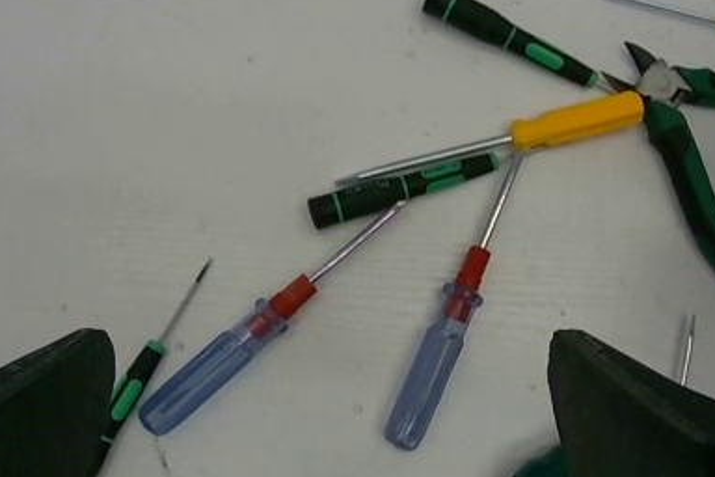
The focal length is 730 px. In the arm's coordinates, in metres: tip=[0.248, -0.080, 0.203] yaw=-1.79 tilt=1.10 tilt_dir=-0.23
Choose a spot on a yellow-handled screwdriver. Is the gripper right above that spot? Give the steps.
Yellow-handled screwdriver: pixel (576, 120)
Where the gripper would land: (341, 388)
Error right in the image ≈ 0.118 m
Error up in the image ≈ 0.130 m
Image right, in the arm's axes = (cos(yaw), sin(yaw)) = (cos(-1.79), sin(-1.79)) = (-0.217, -0.976)
Image up, in the arm's axes = (-sin(yaw), cos(yaw)) = (0.976, -0.217)
Move = error right · image right + error up · image up = 0.118 · (-0.217, -0.976) + 0.130 · (0.976, -0.217) = (0.101, -0.143) m
New position = tip + move = (0.248, -0.080) + (0.101, -0.143) = (0.349, -0.223) m
Distance to move = √(0.101² + (-0.143)²) = 0.175 m
Lined up (within 0.02 m)? 0.175 ≥ 0.02, so no
